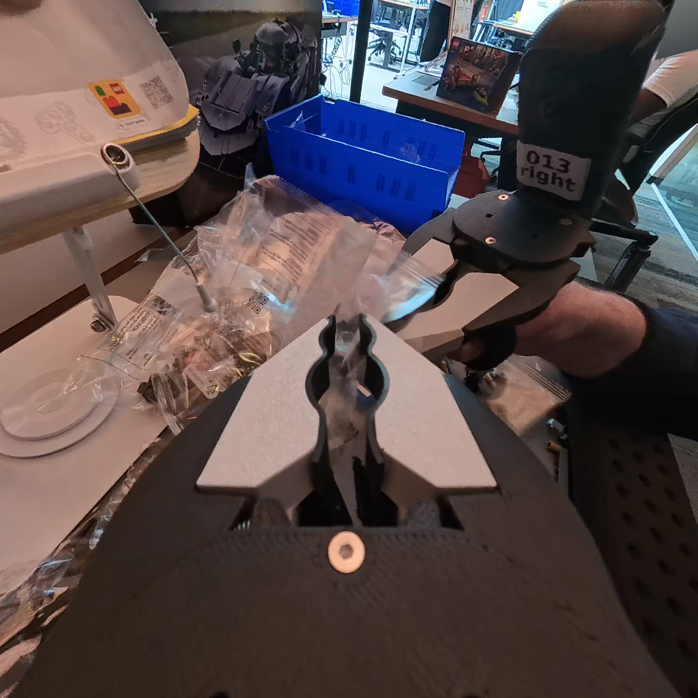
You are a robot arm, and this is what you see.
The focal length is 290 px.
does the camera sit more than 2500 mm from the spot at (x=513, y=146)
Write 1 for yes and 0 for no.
0
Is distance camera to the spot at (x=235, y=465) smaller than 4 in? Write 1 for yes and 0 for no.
1
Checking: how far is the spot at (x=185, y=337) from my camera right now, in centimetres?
It's about 27.5 cm away.
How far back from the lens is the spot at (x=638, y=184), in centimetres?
Estimated at 163.9 cm.
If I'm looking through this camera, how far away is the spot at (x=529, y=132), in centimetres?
That's 14.8 cm.
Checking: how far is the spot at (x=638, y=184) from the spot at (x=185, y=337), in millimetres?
They're about 2415 mm apart.
